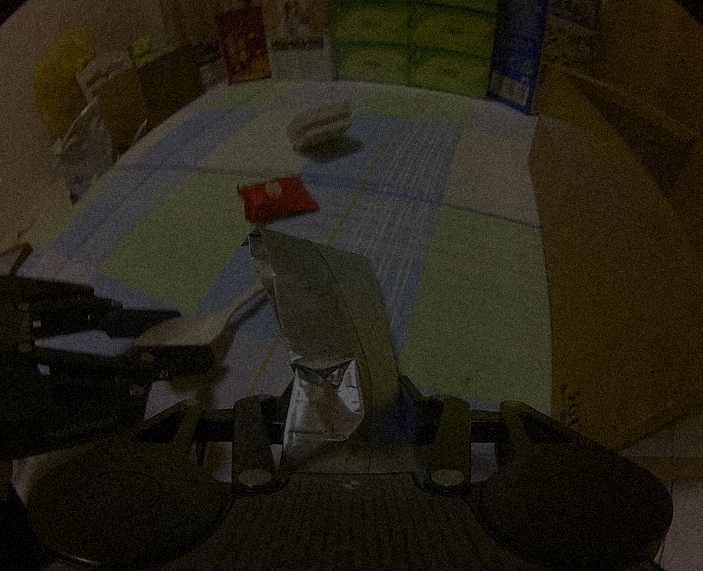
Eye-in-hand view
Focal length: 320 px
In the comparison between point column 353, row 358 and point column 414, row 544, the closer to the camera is point column 414, row 544.
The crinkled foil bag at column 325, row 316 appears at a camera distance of 5 in.
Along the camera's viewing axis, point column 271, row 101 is 18 in out.
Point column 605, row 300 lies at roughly 5 in from the camera.
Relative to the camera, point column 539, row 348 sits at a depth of 8 in.
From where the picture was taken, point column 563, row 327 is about 7 in away.
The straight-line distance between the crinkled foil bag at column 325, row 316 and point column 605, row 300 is 5 in.
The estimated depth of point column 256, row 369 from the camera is 8 in.
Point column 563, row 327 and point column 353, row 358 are 6 in apart.
